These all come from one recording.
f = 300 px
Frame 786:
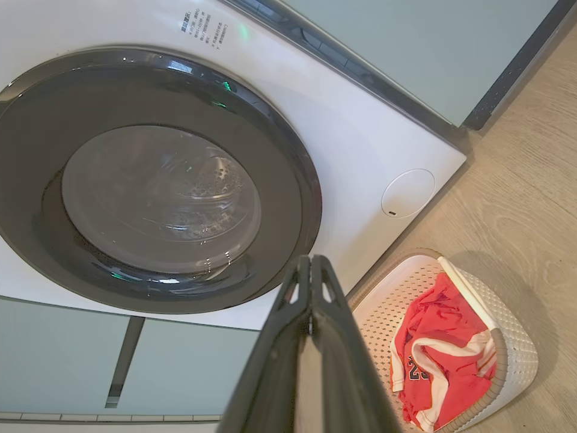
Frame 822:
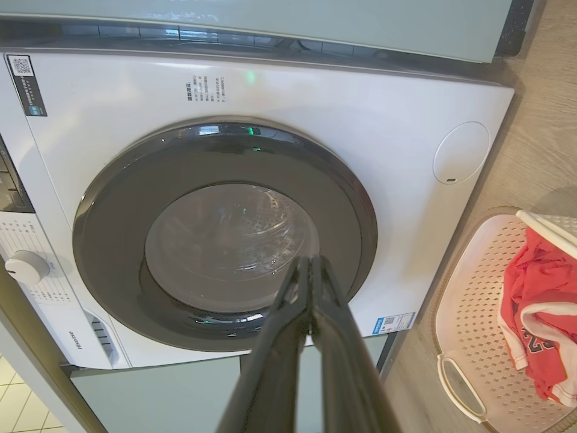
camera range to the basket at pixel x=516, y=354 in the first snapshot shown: 31.9 centimeters
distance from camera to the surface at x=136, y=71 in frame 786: 34.0 centimeters
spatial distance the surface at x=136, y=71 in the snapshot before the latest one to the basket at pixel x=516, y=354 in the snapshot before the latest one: 54.2 centimeters
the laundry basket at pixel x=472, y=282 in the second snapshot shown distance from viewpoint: 47.1 centimeters
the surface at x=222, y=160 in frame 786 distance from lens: 48.0 centimeters
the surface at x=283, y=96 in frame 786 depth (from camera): 41.8 centimeters
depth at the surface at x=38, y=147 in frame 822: 40.1 centimeters
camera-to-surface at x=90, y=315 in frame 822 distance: 56.0 centimeters
